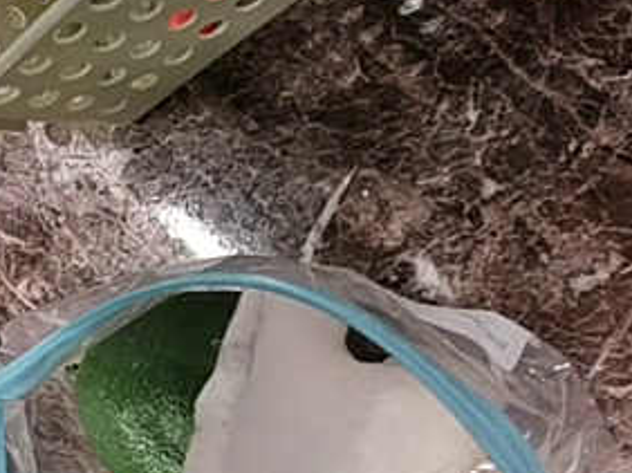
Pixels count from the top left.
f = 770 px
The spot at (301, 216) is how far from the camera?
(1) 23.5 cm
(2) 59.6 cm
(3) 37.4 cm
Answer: 1
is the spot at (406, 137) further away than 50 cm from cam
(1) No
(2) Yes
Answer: 1
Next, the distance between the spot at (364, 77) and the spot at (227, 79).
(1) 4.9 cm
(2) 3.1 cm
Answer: 1
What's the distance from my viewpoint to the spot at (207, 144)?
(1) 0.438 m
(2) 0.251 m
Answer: 2
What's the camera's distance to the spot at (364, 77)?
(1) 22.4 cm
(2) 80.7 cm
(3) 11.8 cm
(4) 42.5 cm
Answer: 1
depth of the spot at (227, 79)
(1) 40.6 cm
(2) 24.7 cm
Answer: 2
